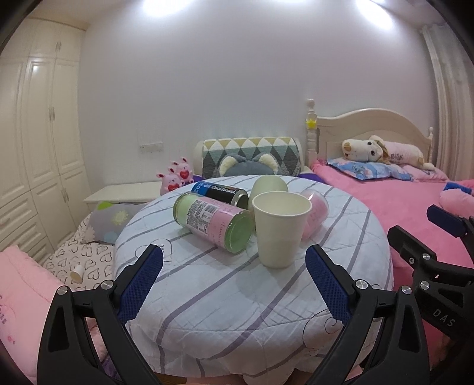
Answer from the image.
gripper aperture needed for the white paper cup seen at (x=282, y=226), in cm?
About 5.6 cm, judging by the image.
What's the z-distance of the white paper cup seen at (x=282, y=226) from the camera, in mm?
About 188 mm.
